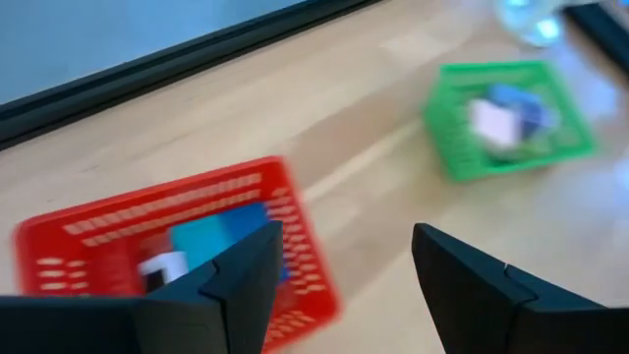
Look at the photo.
Which gripper-frame move puts the fingers right at the basket at (466, 79) in mm? Digits only. Count left and up and forward as positive. [-138, 42, 235]
